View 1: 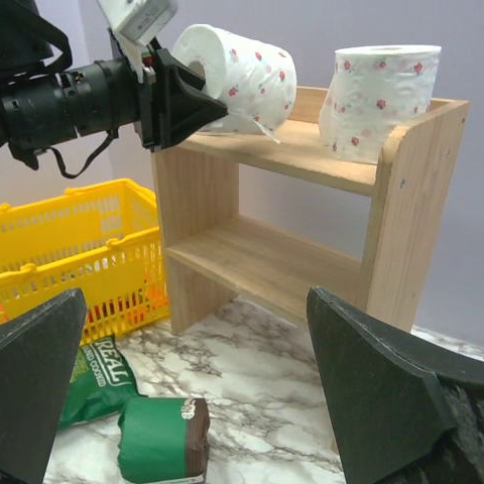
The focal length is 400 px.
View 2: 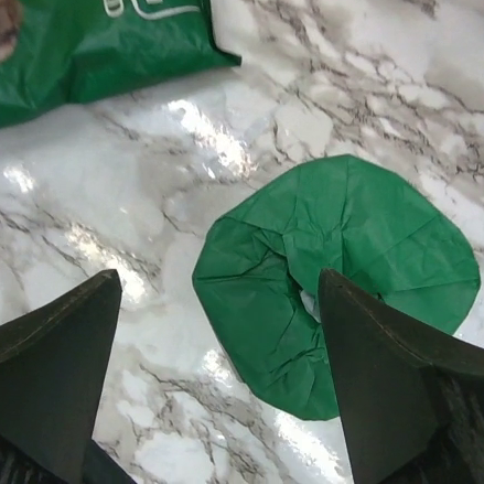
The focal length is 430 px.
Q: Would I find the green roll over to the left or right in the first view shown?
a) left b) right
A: a)
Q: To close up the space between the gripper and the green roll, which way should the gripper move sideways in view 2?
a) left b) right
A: b)
